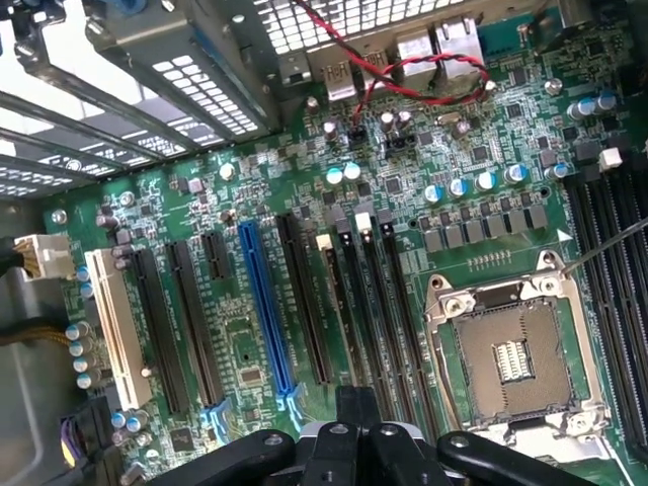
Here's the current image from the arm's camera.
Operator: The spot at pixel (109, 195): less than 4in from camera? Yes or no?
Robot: no
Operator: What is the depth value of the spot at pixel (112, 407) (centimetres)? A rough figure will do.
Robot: 22cm
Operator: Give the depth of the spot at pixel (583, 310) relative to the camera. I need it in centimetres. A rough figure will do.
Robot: 20cm
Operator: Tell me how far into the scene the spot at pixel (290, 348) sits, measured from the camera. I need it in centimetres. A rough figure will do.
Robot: 21cm
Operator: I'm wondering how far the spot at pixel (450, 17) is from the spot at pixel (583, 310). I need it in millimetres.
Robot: 154mm
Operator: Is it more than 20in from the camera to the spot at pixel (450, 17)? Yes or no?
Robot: no
